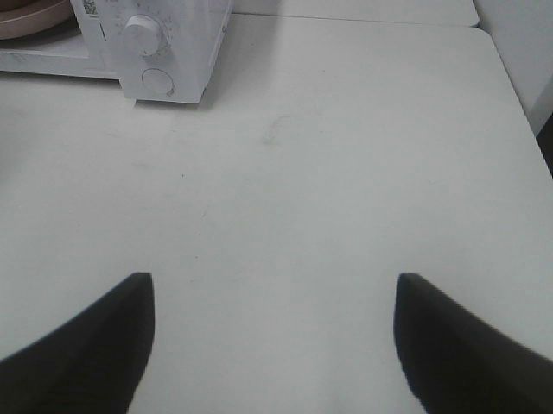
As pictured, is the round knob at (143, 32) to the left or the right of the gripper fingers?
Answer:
left
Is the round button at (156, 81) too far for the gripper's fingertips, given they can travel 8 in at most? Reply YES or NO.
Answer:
YES
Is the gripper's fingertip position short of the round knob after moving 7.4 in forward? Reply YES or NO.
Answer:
YES
